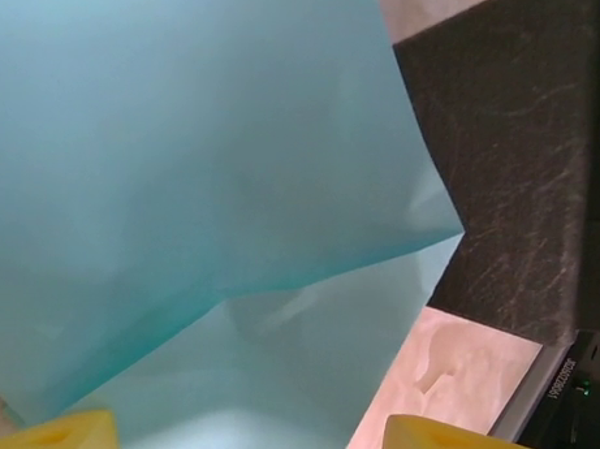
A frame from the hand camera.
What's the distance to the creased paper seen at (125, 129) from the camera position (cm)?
10.8
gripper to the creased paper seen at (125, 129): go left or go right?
left
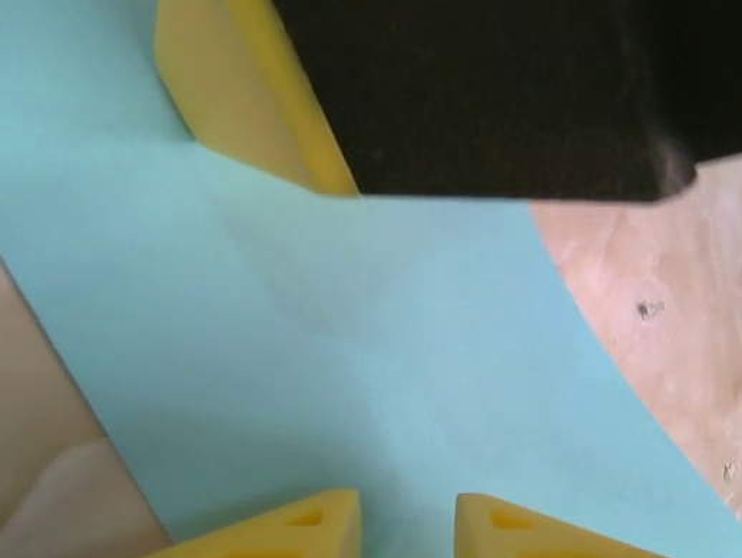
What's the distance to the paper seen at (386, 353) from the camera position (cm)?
10.8
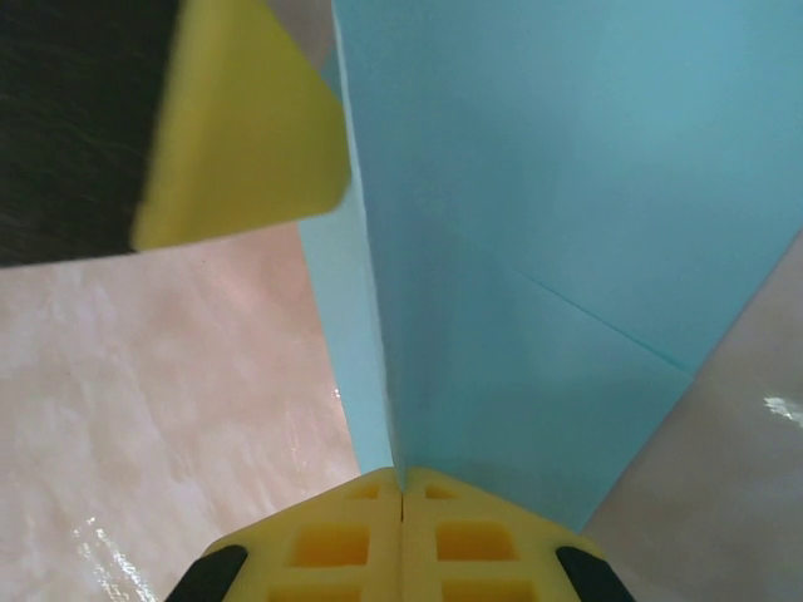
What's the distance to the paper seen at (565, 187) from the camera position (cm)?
9.0
